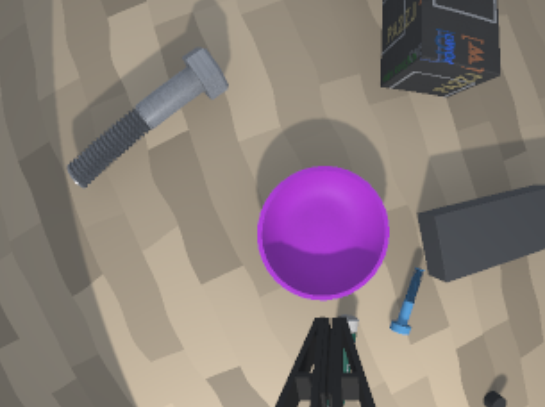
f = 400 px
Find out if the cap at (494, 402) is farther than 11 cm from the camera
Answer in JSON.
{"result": true}
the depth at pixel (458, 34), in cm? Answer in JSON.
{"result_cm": 20.2}
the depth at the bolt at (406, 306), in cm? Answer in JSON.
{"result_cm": 26.2}
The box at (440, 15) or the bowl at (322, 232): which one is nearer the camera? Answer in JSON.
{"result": "box"}
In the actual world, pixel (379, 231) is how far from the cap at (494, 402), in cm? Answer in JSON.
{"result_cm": 18.3}
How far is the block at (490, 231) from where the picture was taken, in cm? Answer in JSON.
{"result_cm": 24.6}
